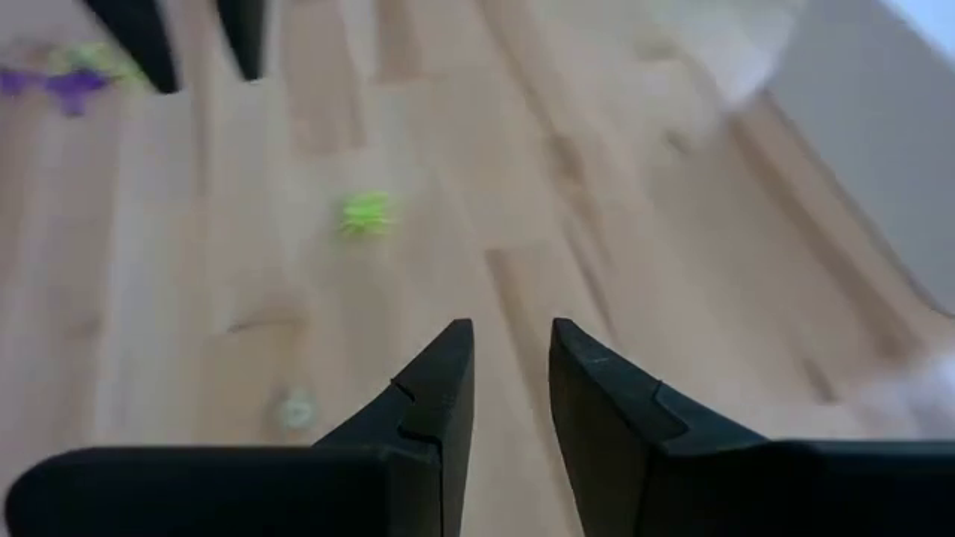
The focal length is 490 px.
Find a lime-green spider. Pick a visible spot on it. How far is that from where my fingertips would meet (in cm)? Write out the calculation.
Where the fingertips would meet: at (521, 349), depth ≈ 10.9 cm
Lime-green spider: at (366, 221), depth ≈ 24.5 cm
Forward = object depth − fingertip depth = 24.5 − 10.9 = 13.6 cm
Right of the fingertips ≈ -6.5 cm
Down from the fingertips ≈ -4.1 cm
Straight-line distance = √(forward² + right² + down²) = √(13.6² + (-6.5)² + (-4.1)²) = 15.6 cm
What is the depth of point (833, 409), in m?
0.21
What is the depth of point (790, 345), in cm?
22.0
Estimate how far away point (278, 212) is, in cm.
24.7
